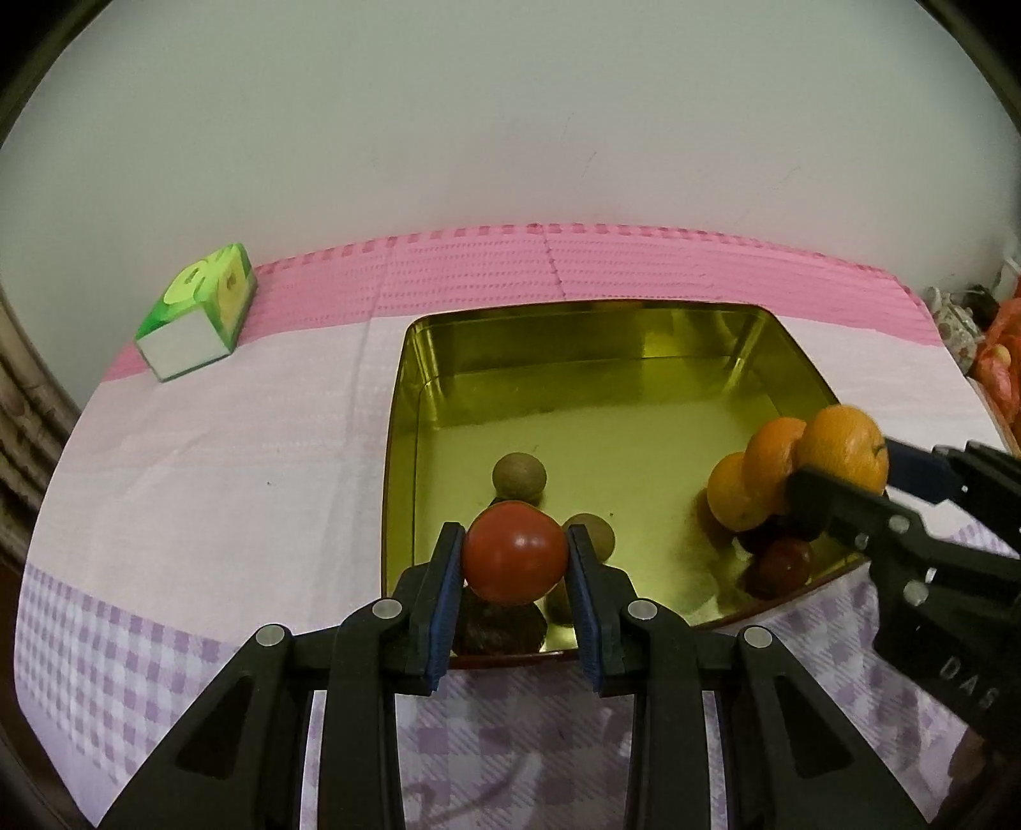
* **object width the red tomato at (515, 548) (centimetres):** 2.9
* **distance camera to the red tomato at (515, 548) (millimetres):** 102
